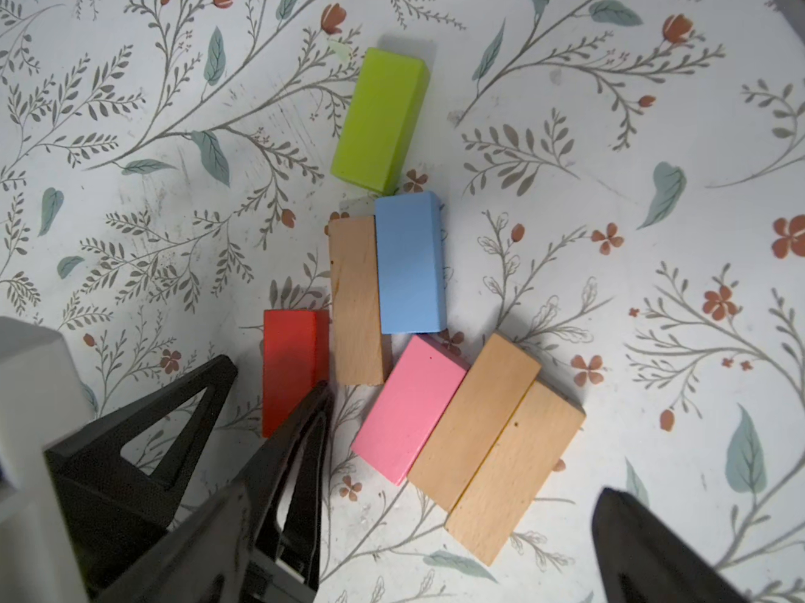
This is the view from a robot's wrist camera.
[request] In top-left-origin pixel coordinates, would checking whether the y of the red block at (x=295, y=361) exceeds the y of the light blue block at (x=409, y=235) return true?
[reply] yes
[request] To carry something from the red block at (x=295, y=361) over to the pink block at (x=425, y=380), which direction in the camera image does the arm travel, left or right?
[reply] right
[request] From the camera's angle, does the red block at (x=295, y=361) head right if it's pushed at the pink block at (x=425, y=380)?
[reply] yes
